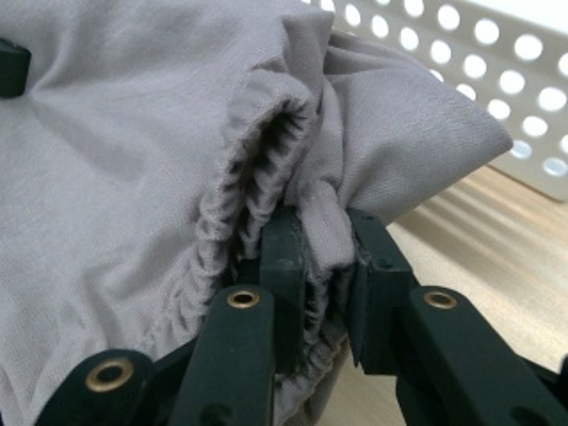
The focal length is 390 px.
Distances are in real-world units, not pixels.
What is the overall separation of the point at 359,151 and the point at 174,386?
0.246 ft

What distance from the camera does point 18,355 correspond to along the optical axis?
0.457 ft

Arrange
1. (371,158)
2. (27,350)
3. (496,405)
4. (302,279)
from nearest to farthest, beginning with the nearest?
1. (496,405)
2. (302,279)
3. (371,158)
4. (27,350)

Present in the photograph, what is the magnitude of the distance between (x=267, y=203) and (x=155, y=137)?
0.186 feet

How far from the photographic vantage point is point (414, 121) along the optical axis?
0.106 meters

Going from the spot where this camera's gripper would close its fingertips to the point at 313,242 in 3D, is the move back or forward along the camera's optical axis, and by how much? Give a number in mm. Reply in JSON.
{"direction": "back", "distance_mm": 22}

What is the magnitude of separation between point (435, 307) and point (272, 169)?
4.9cm

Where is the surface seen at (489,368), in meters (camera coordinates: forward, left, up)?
(0.055, -0.029, -0.022)

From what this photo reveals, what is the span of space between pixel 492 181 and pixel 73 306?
7.49 inches

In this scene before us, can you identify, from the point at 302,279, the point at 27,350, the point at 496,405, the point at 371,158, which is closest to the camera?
the point at 496,405

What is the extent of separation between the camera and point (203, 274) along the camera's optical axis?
0.312 ft

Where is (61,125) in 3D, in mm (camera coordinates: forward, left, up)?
(159, 92, 37)

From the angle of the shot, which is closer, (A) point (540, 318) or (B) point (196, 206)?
(B) point (196, 206)

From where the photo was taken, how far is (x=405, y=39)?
16.8cm

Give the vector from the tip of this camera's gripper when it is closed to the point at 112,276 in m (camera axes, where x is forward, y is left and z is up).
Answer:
(0.017, 0.066, -0.013)

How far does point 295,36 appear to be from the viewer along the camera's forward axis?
4.87 inches

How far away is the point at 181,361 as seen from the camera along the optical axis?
6.6cm

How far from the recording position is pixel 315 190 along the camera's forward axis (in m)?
0.103

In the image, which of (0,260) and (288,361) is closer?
(288,361)

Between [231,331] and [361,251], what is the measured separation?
3.6 cm

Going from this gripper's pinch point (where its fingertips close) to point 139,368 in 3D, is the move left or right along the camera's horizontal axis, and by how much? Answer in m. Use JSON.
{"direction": "left", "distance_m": 0.031}

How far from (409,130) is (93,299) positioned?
115mm

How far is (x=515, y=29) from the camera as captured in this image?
13.1 cm

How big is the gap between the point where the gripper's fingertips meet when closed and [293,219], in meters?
0.018

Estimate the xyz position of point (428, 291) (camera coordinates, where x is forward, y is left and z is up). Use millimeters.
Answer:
(75, -28, -15)

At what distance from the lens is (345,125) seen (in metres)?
0.118

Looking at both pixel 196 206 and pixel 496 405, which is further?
pixel 196 206
